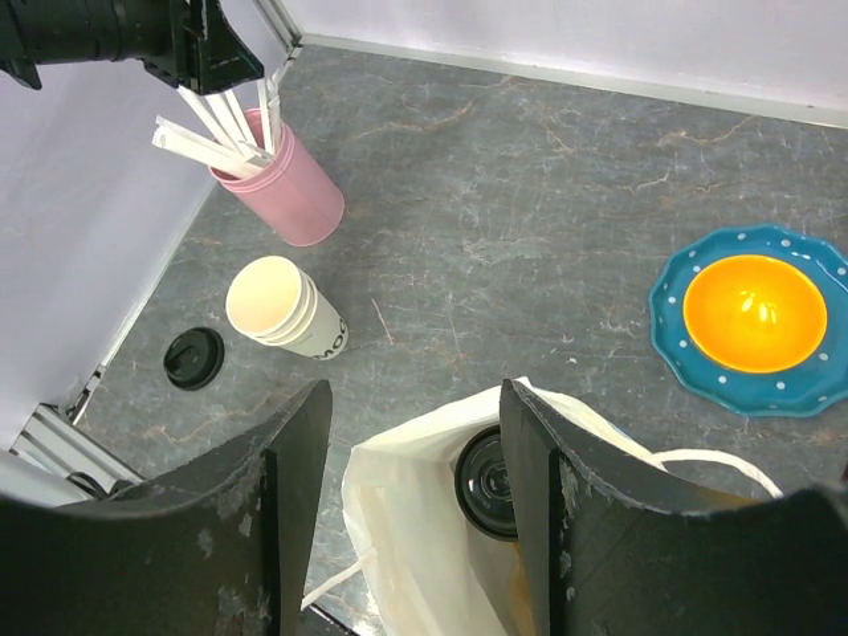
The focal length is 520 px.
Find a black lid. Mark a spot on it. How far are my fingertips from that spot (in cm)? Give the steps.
Where the fingertips would meet: at (415, 391), depth ≈ 14.9 cm
Black lid: at (192, 361), depth ≈ 69.2 cm
Ahead = object depth − fingertip depth = 69.2 − 14.9 = 54.3 cm
Right of the fingertips ≈ -30.5 cm
Down from the fingertips ≈ 3.6 cm
Total distance = √(ahead² + right² + down²) = √(54.3² + (-30.5)² + 3.6²) = 62.4 cm
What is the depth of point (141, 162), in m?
0.77
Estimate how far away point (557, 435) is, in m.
0.10
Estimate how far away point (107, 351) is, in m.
0.79
